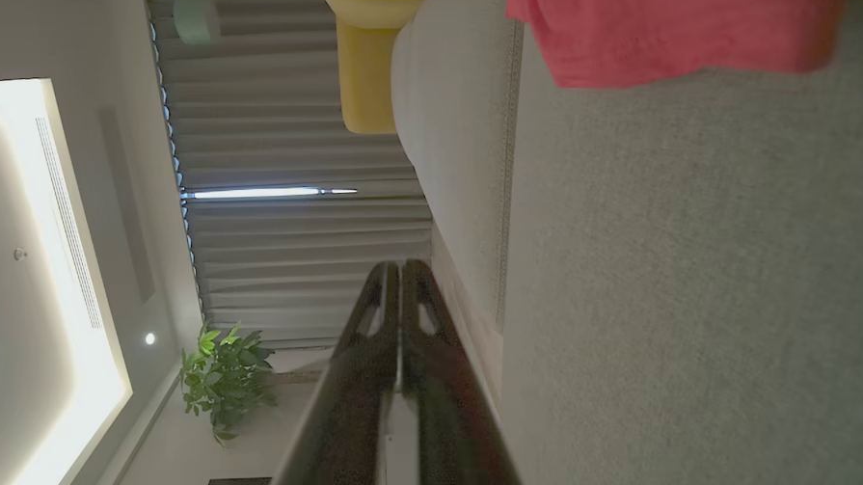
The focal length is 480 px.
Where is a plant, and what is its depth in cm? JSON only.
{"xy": [226, 369], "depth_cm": 332.8}
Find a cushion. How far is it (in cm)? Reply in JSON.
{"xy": [474, 82], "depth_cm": 60.6}
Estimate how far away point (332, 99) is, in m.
3.54
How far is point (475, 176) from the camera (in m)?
0.63
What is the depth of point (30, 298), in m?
2.68
